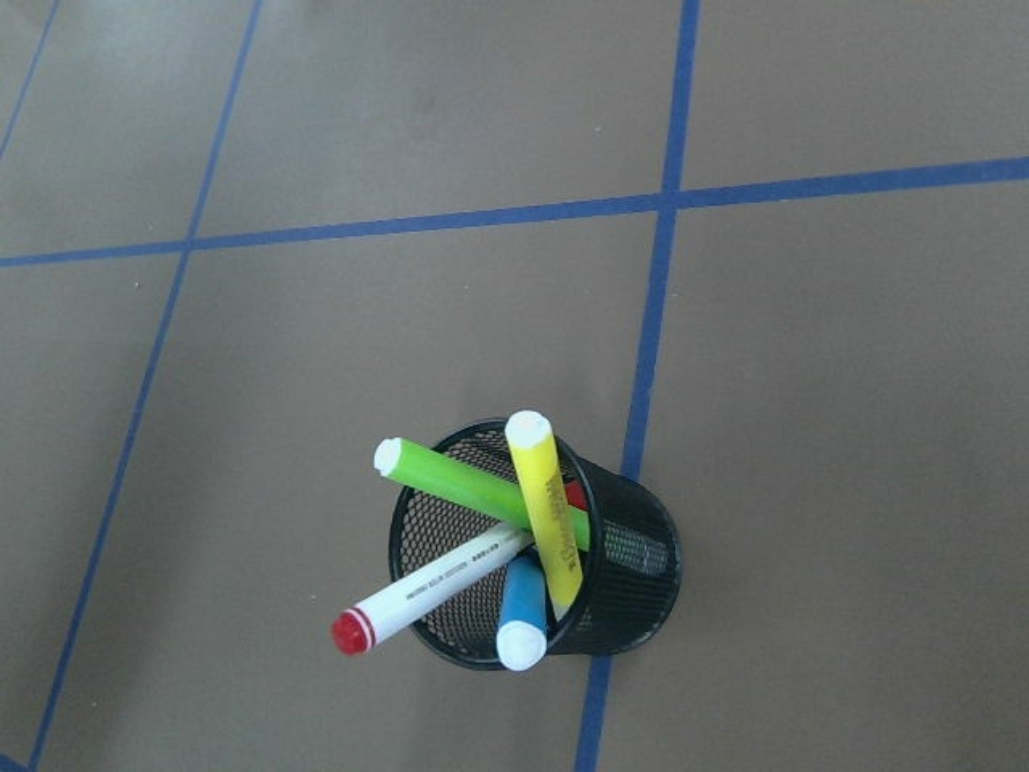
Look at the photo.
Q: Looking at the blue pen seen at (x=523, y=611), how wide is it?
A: roughly 14 mm
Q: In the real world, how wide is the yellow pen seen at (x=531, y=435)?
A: About 13 mm.
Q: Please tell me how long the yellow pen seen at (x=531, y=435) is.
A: Looks like 68 mm.
